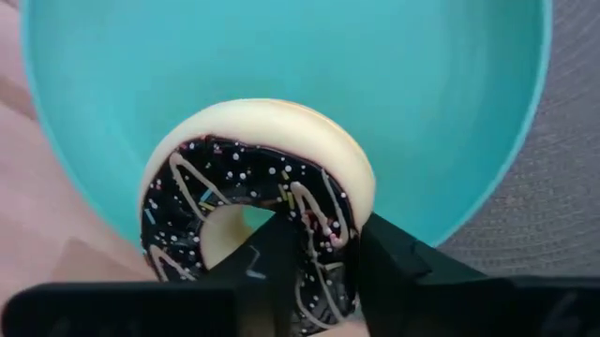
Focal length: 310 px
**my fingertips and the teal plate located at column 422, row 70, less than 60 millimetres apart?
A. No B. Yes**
A. No

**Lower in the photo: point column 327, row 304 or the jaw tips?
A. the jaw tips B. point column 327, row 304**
B. point column 327, row 304

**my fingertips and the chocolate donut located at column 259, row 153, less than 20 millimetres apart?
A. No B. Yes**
A. No

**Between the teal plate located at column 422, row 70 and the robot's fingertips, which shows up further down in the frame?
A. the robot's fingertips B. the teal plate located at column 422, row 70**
A. the robot's fingertips

